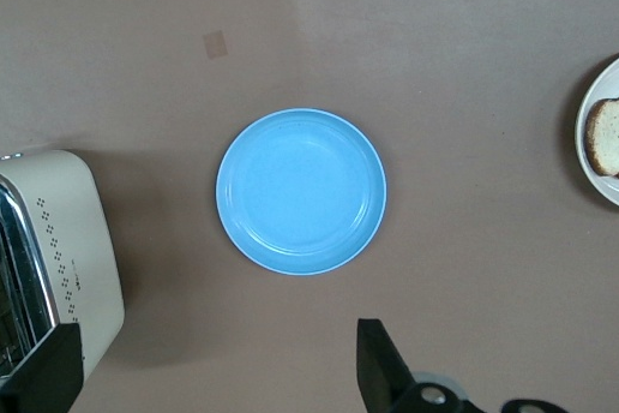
Input: Can you tell me the distance from the gripper's fingers to the blue plate at (300,180)? Tell me briefly.
Output: Around 0.401m to the blue plate at (300,180).
Input: Can you tell me the distance from the gripper's fingers to the toaster at (14,222)? Tell me briefly.
Output: Around 0.300m to the toaster at (14,222).
